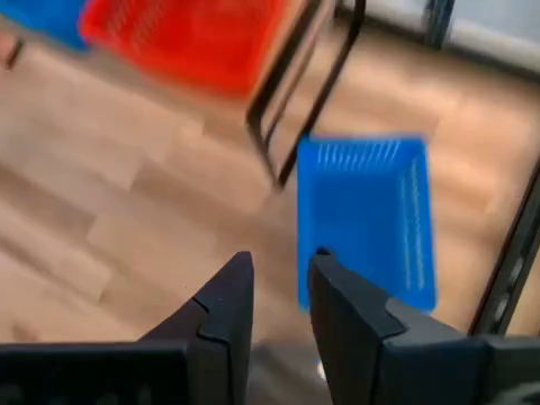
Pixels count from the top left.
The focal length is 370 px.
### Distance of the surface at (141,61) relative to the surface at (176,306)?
24.7 cm

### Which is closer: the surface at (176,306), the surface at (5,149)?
the surface at (176,306)

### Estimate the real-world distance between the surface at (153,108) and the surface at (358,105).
23.7 cm

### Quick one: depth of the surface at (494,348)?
3.9 cm

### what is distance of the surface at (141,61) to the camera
23.9 cm

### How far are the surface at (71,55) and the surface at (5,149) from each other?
23.7 cm

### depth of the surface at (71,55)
28.1 cm

